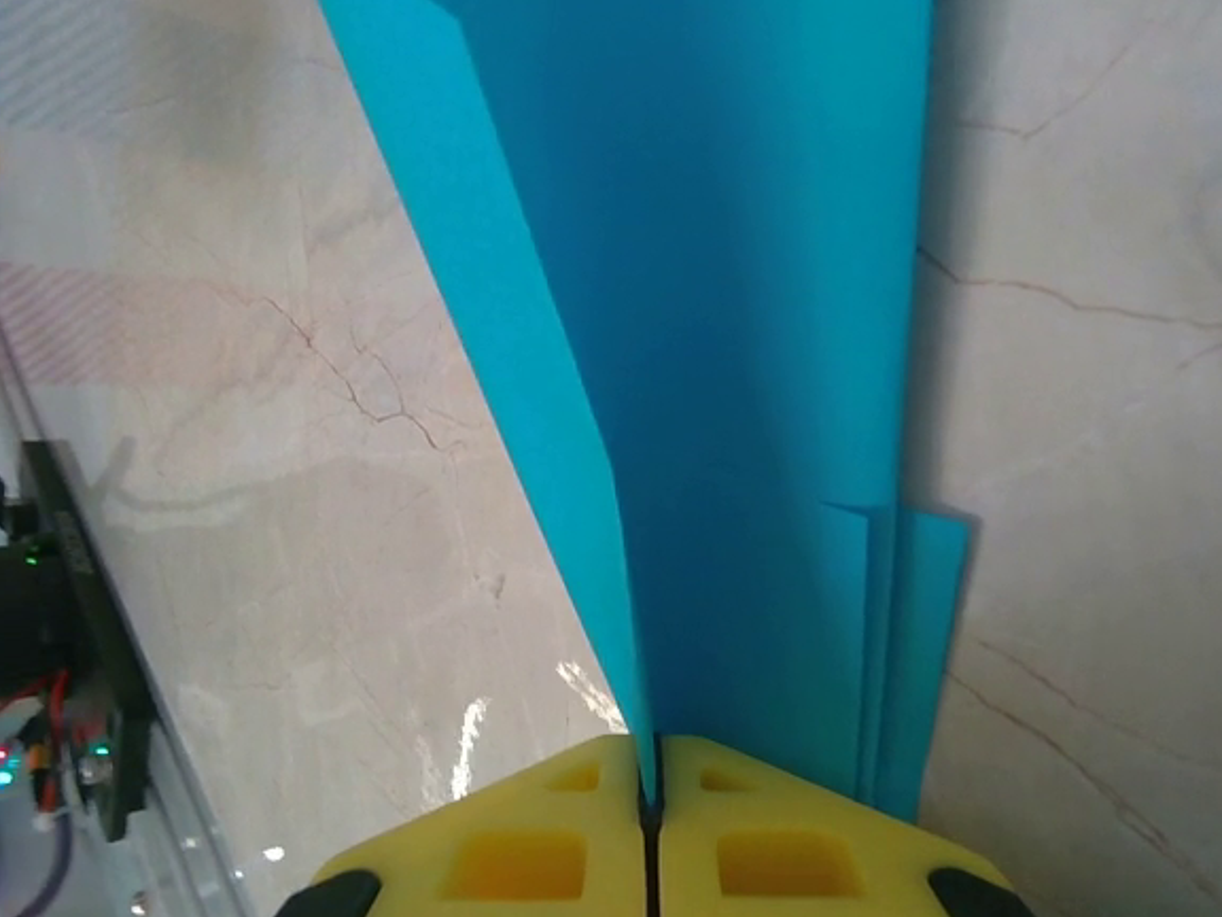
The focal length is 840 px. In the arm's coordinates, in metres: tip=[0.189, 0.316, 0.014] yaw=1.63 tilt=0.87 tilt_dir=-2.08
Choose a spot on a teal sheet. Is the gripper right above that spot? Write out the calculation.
Teal sheet: pixel (652, 156)
Spot straight below the gripper: (689, 764)
Gap right in the image ≈ 0.008 m (measured in the arm's xy plane; from this camera angle, the point appears left of the landing spot)
Gap up in the image ≈ 0.066 m
Image right, in the arm's axes = (cos(yaw), sin(yaw)) = (cos(1.63), sin(1.63)) = (-0.059, 0.998)
Image up, in the arm's axes = (-sin(yaw), cos(yaw)) = (-0.998, -0.059)
Move = gap right × image right + gap up × image up = 0.008 × (-0.059, 0.998) + 0.066 × (-0.998, -0.059) = (-0.066, 0.004) m
New position = tip + move = (0.189, 0.316) + (-0.066, 0.004) = (0.123, 0.320) m
Length of the move = √((-0.066)² + 0.004²) = 0.066 m
Lined up (within 0.02 m)? 0.066 ≥ 0.02, so no
